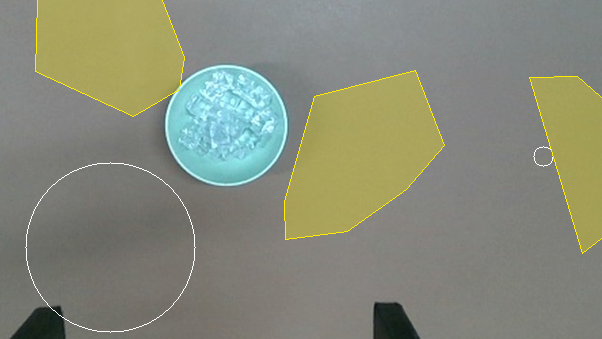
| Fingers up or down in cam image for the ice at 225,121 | up |
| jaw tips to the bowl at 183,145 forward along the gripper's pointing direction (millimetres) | 431 |
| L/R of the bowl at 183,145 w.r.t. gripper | left |
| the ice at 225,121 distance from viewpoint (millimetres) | 597 |
